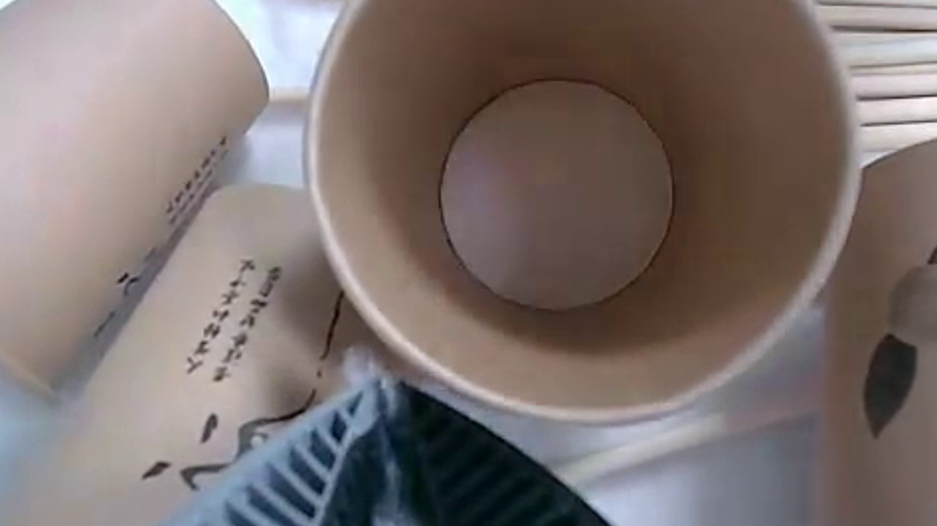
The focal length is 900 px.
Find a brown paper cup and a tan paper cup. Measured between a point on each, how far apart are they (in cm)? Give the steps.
Brown paper cup: pixel (8, 186), depth ~ 15.9 cm
Tan paper cup: pixel (570, 78), depth ~ 20.0 cm
Difference across the image ~ 10.9 cm
Depth difference = 20.0 - 15.9 = 4.1 cm
Distance = sqrt(difference across the image**2 + depth difference**2) = sqrt(10.9**2 + 4.1**2) = 11.6 cm
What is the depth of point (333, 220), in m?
0.121
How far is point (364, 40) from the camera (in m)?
0.126
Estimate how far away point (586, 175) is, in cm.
19.8
